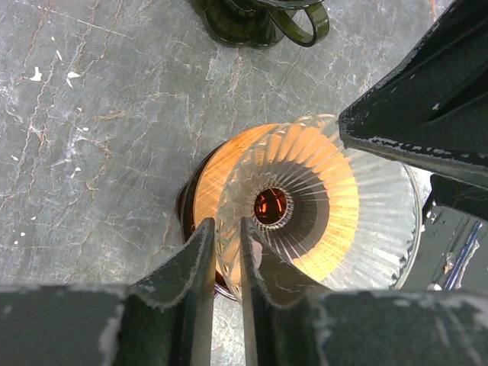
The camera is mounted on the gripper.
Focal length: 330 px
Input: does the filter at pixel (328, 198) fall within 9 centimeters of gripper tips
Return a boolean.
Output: true
